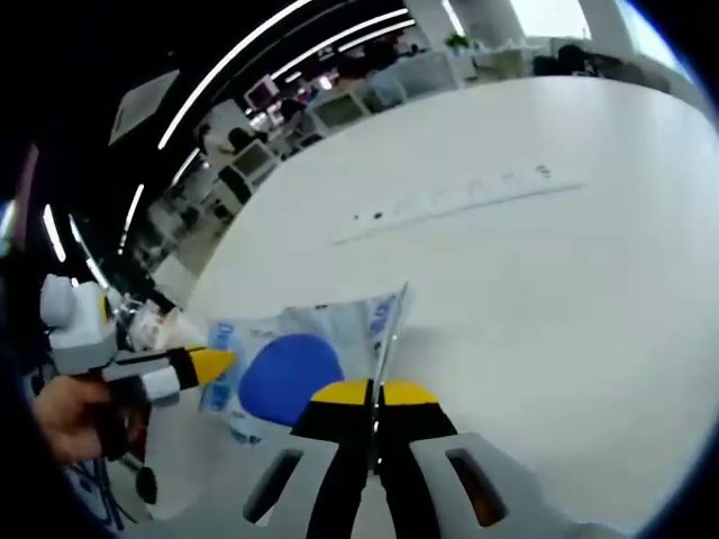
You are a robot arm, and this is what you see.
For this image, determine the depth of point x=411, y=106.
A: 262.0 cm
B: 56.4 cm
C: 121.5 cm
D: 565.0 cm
B
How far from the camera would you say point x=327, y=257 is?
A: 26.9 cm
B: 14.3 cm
A
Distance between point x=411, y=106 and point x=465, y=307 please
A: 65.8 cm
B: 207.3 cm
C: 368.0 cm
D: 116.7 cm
A
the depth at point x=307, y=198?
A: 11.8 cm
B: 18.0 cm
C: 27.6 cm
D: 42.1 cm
D
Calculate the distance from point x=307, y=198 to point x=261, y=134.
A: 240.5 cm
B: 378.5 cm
A
